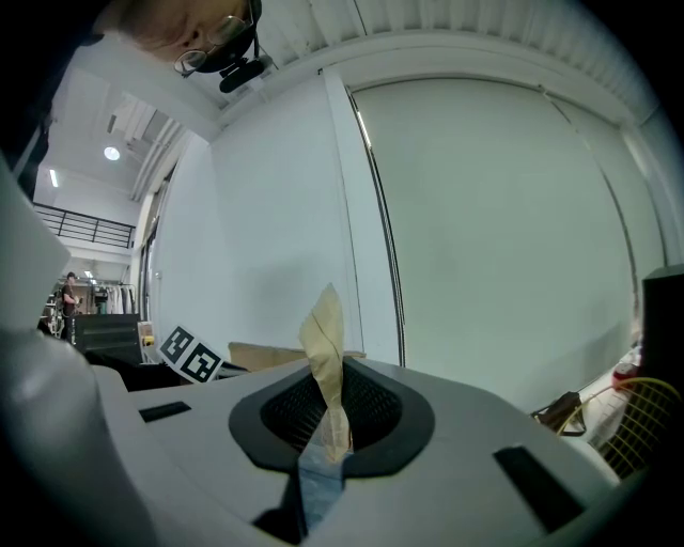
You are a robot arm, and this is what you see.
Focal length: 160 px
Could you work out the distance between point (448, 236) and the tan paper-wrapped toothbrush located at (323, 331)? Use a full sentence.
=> The tan paper-wrapped toothbrush located at (323, 331) lies at a distance from point (448, 236) of about 64.1 centimetres.
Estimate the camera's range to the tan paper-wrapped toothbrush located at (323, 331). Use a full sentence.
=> The tan paper-wrapped toothbrush located at (323, 331) has a depth from the camera of 9.6 centimetres.
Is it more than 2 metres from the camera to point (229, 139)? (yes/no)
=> No
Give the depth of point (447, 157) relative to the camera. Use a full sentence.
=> From the lens, point (447, 157) is about 56.9 centimetres away.
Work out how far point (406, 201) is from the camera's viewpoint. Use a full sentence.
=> Seen from the camera, point (406, 201) lies at a depth of 60.8 centimetres.
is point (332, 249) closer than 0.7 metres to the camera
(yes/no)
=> Yes
